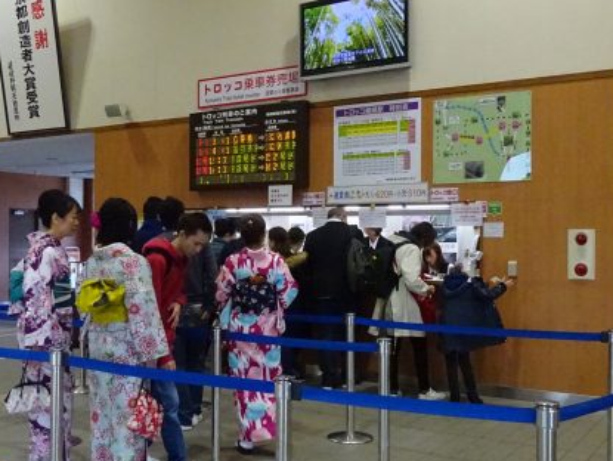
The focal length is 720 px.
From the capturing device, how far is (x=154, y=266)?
404cm

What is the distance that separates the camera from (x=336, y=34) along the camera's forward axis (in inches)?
281

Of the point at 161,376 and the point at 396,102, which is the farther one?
the point at 396,102

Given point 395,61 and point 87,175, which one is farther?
point 87,175

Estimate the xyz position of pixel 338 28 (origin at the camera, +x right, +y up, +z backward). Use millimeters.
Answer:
(315, 1984, -7131)

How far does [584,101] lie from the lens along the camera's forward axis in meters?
6.09

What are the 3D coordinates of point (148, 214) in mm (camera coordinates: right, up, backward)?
(-1159, 113, -5201)

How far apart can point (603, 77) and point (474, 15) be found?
1268 mm

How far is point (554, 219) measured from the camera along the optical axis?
6.21 m

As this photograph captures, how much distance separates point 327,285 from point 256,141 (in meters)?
1.91

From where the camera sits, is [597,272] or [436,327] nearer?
[436,327]

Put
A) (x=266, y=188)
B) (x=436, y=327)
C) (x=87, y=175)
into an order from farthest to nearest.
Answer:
(x=87, y=175)
(x=266, y=188)
(x=436, y=327)

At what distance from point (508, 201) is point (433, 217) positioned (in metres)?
0.84

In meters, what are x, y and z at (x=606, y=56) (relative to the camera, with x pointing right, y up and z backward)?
(2.44, 1.41, -6.02)

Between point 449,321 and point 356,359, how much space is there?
139cm

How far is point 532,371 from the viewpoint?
20.7 feet

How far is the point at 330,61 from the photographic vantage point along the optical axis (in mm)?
7160

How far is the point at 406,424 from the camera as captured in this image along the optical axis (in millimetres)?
5608

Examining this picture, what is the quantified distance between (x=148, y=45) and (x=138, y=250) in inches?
176

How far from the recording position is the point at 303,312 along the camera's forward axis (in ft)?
22.1

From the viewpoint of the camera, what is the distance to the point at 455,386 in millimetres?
6044

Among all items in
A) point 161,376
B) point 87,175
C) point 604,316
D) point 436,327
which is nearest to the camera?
point 161,376

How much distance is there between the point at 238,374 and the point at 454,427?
73.9 inches
